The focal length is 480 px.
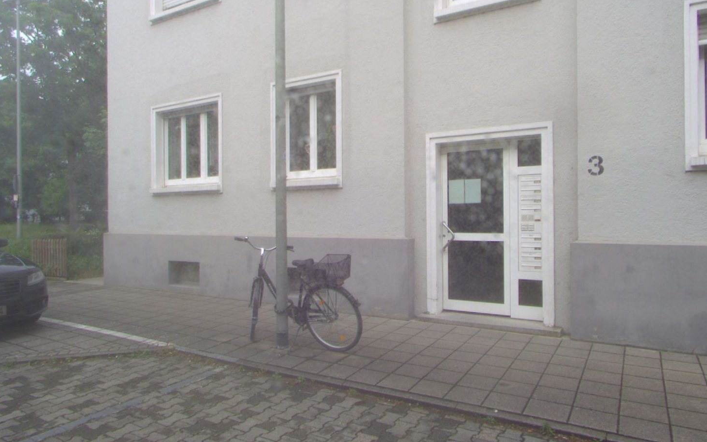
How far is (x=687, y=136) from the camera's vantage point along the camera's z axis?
4708 millimetres

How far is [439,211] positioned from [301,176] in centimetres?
232

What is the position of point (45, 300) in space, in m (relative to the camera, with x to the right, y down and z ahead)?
(-3.92, 0.97, 6.06)

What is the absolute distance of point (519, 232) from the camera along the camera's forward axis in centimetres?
586

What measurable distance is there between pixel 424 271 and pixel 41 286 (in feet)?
15.8

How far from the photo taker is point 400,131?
627 cm

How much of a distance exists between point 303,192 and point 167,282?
133 inches

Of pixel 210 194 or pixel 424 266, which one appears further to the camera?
pixel 210 194

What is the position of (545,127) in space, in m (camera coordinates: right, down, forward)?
(2.21, -1.04, 5.48)

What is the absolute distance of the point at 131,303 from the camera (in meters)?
7.54

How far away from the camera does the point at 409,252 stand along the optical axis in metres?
6.20

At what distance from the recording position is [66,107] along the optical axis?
2521cm

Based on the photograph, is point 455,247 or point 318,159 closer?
point 455,247

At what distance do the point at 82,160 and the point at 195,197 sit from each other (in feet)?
87.8

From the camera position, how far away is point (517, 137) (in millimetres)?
5667

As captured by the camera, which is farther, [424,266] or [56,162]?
[56,162]

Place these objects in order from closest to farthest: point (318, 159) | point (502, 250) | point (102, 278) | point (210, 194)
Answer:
1. point (502, 250)
2. point (318, 159)
3. point (210, 194)
4. point (102, 278)

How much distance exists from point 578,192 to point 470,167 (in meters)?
1.34

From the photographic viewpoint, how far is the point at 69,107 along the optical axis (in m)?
24.4

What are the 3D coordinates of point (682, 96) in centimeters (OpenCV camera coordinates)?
(325, -118, 471)

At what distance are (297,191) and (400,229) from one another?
1765mm

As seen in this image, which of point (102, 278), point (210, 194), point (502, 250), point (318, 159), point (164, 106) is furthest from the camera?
point (102, 278)

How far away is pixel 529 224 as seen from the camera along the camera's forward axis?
580cm
